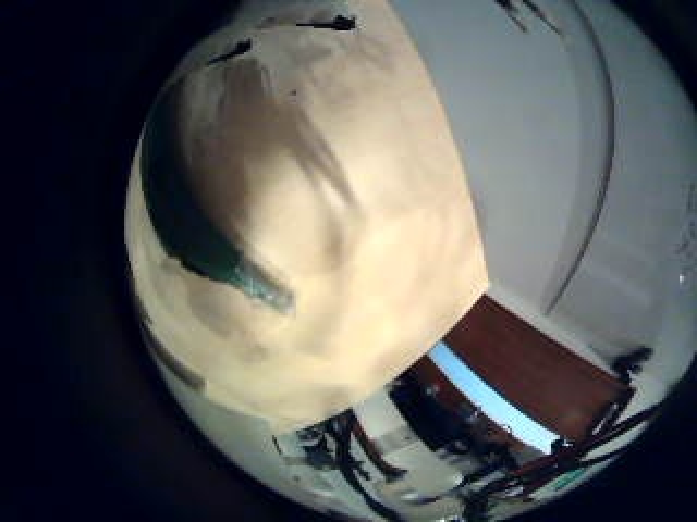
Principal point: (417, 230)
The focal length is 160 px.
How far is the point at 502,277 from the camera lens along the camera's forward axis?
3.641ft

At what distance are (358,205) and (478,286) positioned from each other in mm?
228

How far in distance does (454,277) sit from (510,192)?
58.7 centimetres

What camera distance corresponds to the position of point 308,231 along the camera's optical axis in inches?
3.38

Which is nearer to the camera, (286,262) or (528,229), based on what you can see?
(286,262)

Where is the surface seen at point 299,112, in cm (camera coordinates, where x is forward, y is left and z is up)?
(6.1, 6.3, 6.2)

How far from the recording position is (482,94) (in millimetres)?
414

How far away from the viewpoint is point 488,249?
101.0 centimetres

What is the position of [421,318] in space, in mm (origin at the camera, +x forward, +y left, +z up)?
(185, -4, -109)

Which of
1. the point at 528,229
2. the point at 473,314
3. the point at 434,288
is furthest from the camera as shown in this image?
the point at 473,314

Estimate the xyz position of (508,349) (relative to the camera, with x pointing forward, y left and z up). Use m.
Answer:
(0.947, -0.674, -0.893)

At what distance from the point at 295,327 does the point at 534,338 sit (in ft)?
4.75

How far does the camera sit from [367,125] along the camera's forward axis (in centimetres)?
8.5

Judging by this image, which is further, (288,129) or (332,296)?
(332,296)

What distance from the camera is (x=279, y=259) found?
0.08 m

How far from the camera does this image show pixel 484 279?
256 millimetres

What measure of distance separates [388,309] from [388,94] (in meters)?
0.17

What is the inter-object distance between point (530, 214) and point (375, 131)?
718 mm

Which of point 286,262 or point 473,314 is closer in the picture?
point 286,262

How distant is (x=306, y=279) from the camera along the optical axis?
0.09m

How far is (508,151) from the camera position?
1.640 ft

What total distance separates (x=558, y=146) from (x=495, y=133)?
0.22 metres

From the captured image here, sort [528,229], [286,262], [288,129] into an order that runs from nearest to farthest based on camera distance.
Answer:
1. [288,129]
2. [286,262]
3. [528,229]
